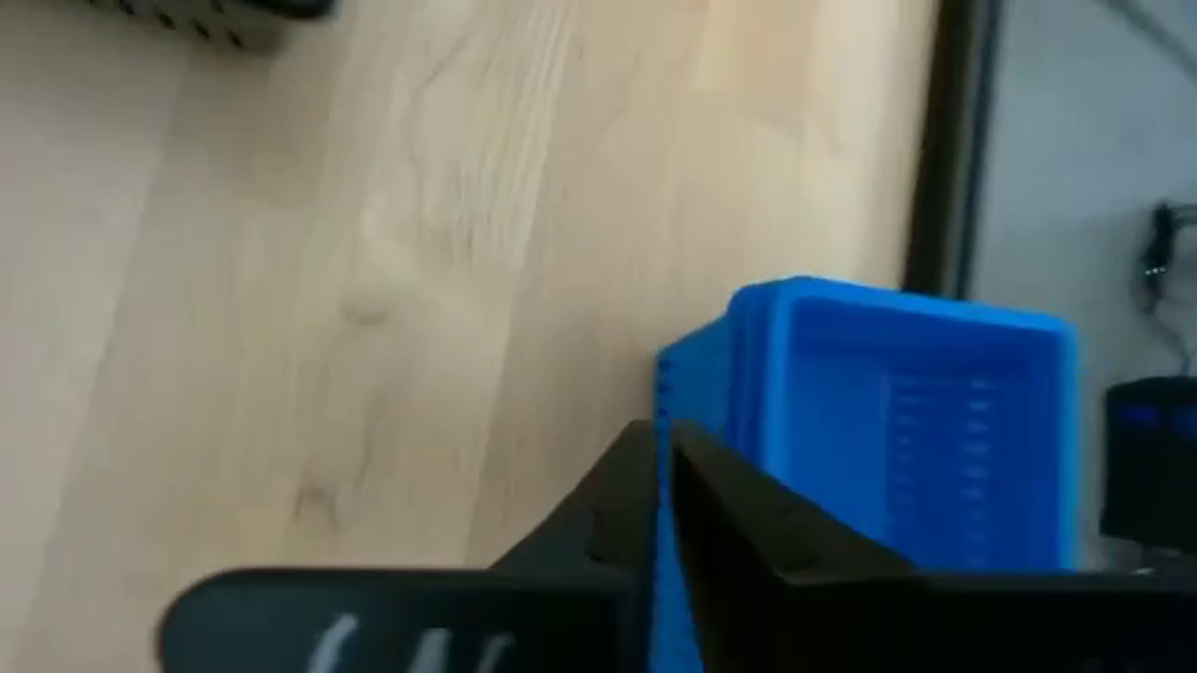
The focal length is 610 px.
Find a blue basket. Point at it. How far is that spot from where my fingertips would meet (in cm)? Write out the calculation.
Where the fingertips would meet: pixel (661, 444), depth ≈ 10.9 cm
Blue basket: pixel (891, 395), depth ≈ 22.4 cm
Ahead = object depth - fingertip depth = 22.4 - 10.9 = 11.5 cm
Right of the fingertips ≈ 9.7 cm
Down from the fingertips ≈ 0.2 cm
Straight-line distance = √(ahead² + right² + down²) = √(11.5² + 9.7² + 0.2²) = 15.0 cm
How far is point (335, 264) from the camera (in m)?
0.158
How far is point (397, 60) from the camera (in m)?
0.166
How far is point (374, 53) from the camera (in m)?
0.163
